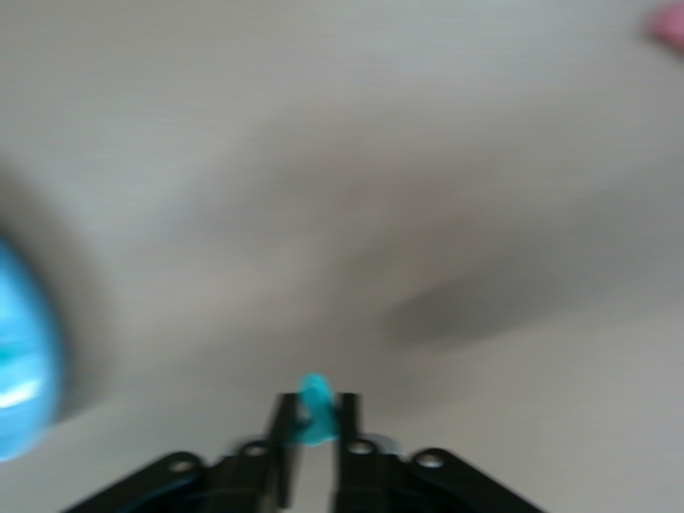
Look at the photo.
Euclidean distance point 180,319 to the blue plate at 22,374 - 10.6 cm.
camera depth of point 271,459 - 11.4 cm.
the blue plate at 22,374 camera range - 23.2 cm.
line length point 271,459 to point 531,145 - 13.8 cm.
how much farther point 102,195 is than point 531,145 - 3.5 cm.
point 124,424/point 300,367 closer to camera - Point 300,367.
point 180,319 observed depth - 21.1 cm.
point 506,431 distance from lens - 20.9 cm.
